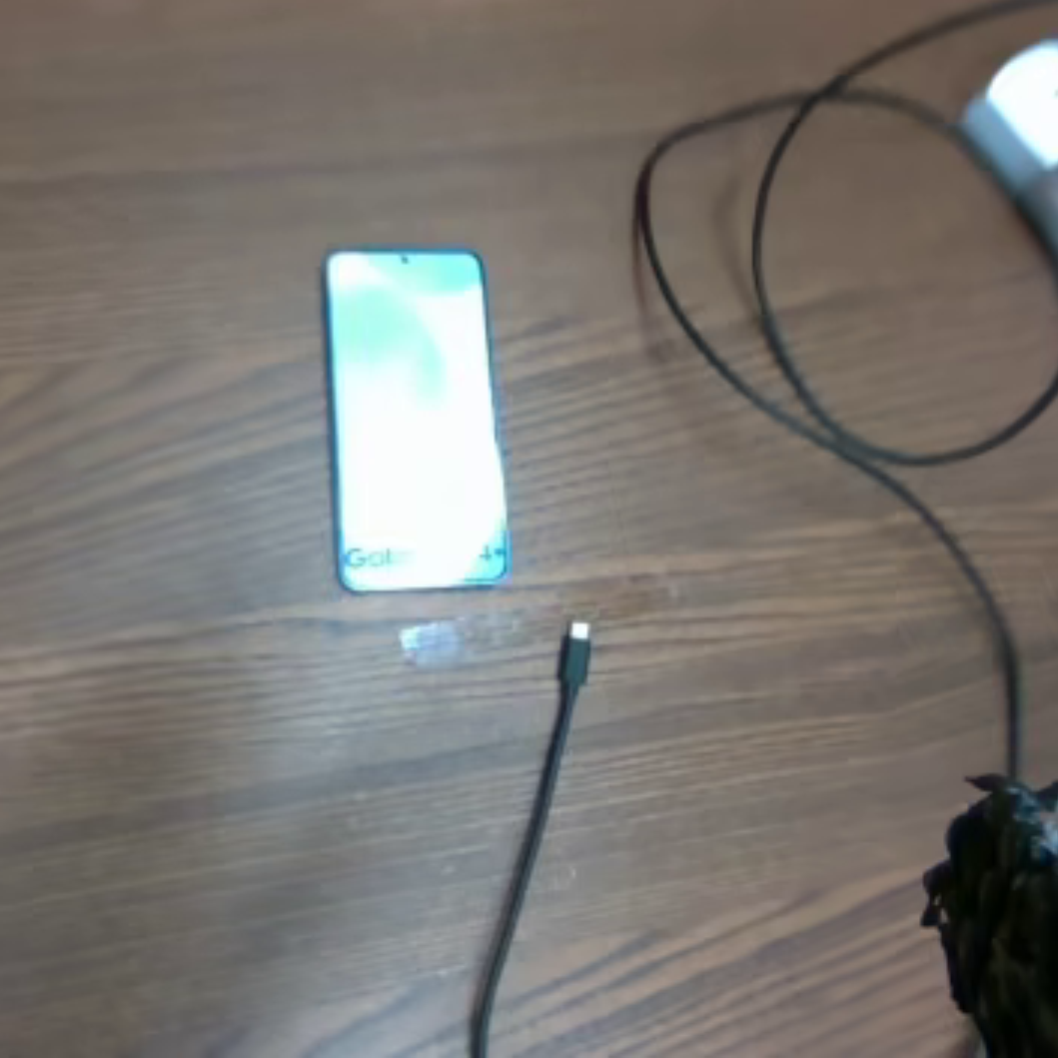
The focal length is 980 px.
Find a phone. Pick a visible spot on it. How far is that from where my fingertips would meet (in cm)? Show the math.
Where the fingertips would meet: pixel (409, 865), depth ≈ 9.5 cm
Phone: pixel (406, 307), depth ≈ 45.2 cm
Ahead = object depth - fingertip depth = 45.2 - 9.5 = 35.7 cm
Right of the fingertips ≈ -0.5 cm
Down from the fingertips ≈ -13.2 cm
Distance = sqrt(ahead^2 + right^2 + down^2) = sqrt(35.7^2 + (-0.5)^2 + (-13.2)^2) = 38.1 cm
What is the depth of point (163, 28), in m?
0.47
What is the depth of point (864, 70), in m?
0.53
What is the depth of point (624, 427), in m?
0.47
